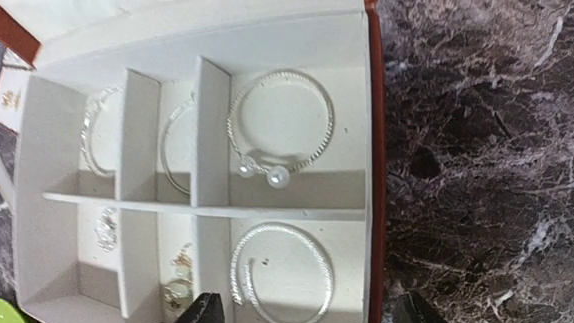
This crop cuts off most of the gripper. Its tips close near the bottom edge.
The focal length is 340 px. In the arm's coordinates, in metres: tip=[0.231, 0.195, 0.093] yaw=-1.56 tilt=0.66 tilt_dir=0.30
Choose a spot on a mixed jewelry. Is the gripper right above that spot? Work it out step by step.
Mixed jewelry: at (264, 228)
Spot straight below the gripper: (343, 263)
Gap right in the image ≈ -0.043 m
Gap up in the image ≈ 0.018 m
Image right, in the arm's axes = (cos(yaw), sin(yaw)) = (cos(-1.56), sin(-1.56)) = (0.011, -1.000)
Image up, in the arm's axes = (-sin(yaw), cos(yaw)) = (1.000, 0.011)
Move = gap right * image right + gap up * image up = -0.043 * (0.011, -1.000) + 0.018 * (1.000, 0.011) = (0.018, 0.043) m
New position = tip + move = (0.231, 0.195) + (0.018, 0.043) = (0.249, 0.238) m
Distance to move = sqrt(0.018^2 + 0.043^2) = 0.047 m
Lined up (within 0.02 m)? 0.047 >= 0.02, so no
